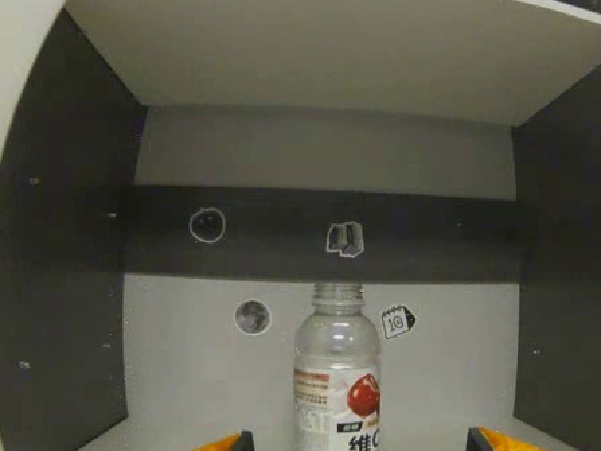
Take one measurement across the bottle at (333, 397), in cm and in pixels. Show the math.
Physical size ~ 5.8 cm
Endpoints: (293, 397), (381, 397)
Apparent size = 381 - 293 = 88 px
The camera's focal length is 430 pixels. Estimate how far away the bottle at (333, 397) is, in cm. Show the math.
Depth = focal length * physical size / apparent size = 430 * 5.8 / 88 = 28.3 cm
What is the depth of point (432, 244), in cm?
49.6
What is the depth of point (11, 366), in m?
0.20
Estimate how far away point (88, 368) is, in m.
0.33
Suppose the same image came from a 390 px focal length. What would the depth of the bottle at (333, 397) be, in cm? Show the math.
Depth = focal length * physical size / apparent size = 390 * 5.8 / 88 = 25.7 cm
